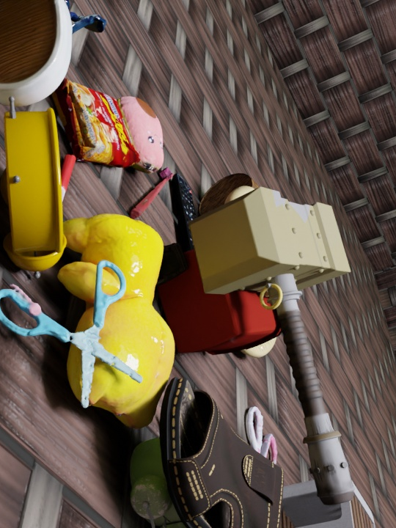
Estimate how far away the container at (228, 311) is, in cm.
87.9
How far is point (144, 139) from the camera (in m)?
0.858
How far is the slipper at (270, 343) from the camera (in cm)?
102.0
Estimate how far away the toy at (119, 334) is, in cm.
62.6
